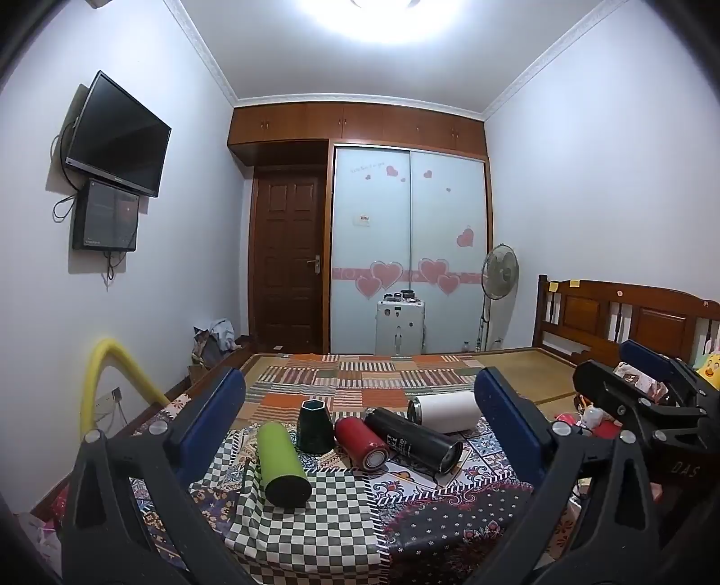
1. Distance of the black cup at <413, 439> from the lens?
Roughly 39.7 centimeters
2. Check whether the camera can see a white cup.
Yes
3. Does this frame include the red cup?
Yes
